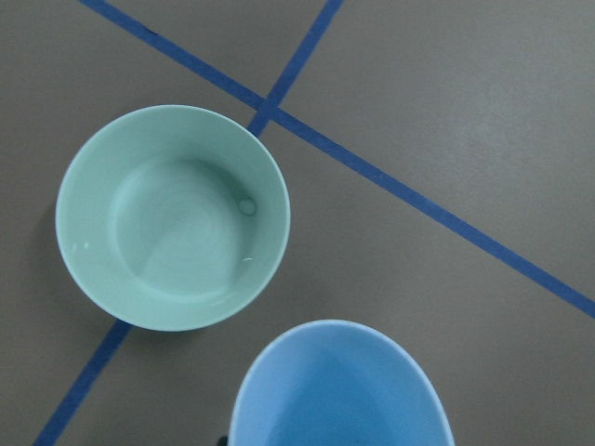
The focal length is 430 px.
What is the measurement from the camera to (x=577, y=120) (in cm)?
31.0

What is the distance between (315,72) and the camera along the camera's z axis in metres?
0.294

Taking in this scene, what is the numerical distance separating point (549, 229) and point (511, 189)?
38mm

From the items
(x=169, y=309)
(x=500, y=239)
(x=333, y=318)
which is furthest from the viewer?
(x=500, y=239)

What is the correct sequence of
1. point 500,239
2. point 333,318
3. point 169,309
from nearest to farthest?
1. point 169,309
2. point 333,318
3. point 500,239

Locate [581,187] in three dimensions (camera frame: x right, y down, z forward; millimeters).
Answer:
(200, -24, 302)

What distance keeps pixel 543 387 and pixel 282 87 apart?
26.1cm

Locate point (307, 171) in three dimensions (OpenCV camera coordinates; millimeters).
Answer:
(6, -33, 282)

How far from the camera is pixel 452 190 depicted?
0.291 meters

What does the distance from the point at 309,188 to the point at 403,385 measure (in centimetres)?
15.8

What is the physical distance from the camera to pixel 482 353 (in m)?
0.276

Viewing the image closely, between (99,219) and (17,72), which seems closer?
(99,219)

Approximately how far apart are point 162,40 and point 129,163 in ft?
0.305

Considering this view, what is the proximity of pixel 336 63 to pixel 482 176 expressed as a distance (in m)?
0.127

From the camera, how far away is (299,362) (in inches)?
5.96

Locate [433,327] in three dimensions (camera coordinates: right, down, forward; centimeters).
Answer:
(8.7, 6.8, 27.5)

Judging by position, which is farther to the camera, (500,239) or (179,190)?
(500,239)

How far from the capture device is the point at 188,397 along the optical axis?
25.2 cm

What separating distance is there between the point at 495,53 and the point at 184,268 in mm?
266

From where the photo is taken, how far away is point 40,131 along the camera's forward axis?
268 mm

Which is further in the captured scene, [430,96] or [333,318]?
[430,96]

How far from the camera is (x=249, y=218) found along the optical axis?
26.6 cm

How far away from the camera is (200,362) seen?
10.08 inches
